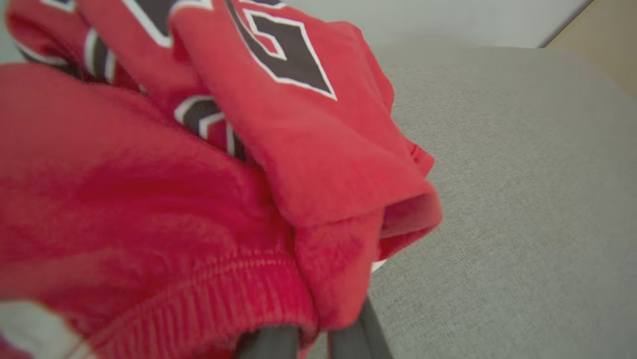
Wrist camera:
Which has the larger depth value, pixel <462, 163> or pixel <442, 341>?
Pixel <462, 163>.
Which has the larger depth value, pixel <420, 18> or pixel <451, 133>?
Pixel <420, 18>.
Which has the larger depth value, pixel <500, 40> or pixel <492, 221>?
Pixel <500, 40>.
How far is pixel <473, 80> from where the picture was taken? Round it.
24 cm.
